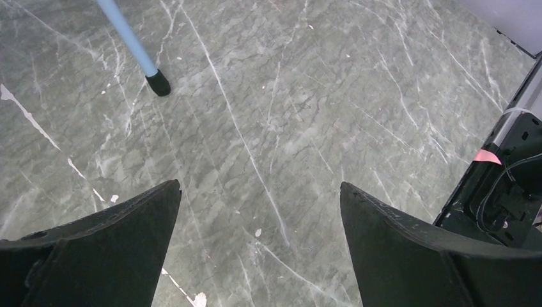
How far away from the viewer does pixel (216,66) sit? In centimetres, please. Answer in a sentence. Its depth is about 33.9cm.
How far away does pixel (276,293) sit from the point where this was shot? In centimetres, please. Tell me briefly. Close to 25.6cm.
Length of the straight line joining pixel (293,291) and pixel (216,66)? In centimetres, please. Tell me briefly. 26.6cm
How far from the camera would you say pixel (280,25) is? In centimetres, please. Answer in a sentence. I'd estimate 38.1cm.
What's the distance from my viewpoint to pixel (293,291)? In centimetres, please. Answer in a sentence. It's roughly 25.9cm from the lens.
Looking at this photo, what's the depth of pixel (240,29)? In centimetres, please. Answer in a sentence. It's about 36.7cm away.
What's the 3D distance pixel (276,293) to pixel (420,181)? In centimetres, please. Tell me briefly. ~21.1cm
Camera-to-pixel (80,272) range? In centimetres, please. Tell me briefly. 7.2cm, roughly.
